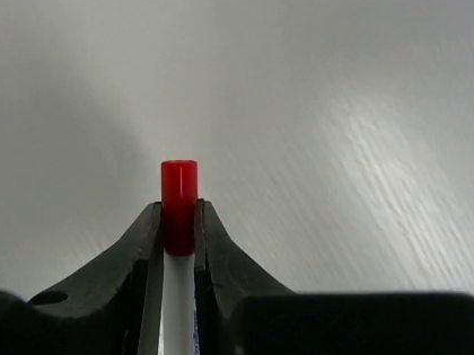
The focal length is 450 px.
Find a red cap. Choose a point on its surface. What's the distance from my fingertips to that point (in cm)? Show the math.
Where the fingertips would meet: pixel (180, 211), depth ≈ 14.9 cm
Red cap: pixel (180, 191), depth ≈ 13.7 cm
Ahead = object depth - fingertip depth = 13.7 - 14.9 = -1.2 cm
Right of the fingertips ≈ 0.0 cm
Down from the fingertips ≈ -0.8 cm
Total distance = sqrt(ahead^2 + right^2 + down^2) = sqrt((-1.2)^2 + 0.0^2 + (-0.8)^2) = 1.4 cm
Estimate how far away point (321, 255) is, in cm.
21.3
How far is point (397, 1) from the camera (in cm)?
20.1
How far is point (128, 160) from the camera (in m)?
0.214
